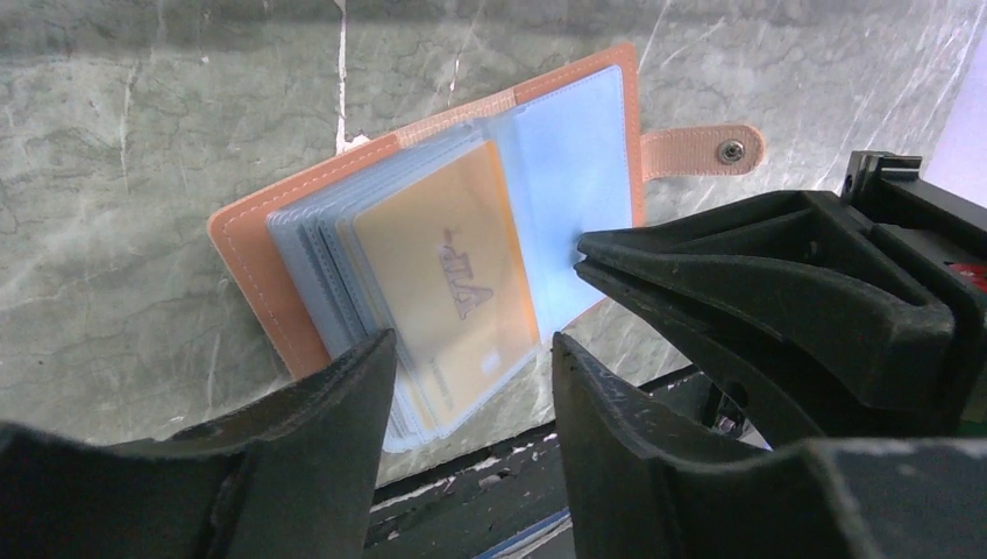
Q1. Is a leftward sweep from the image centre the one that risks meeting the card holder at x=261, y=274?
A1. Yes

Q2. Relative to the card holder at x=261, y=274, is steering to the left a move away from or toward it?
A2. Toward

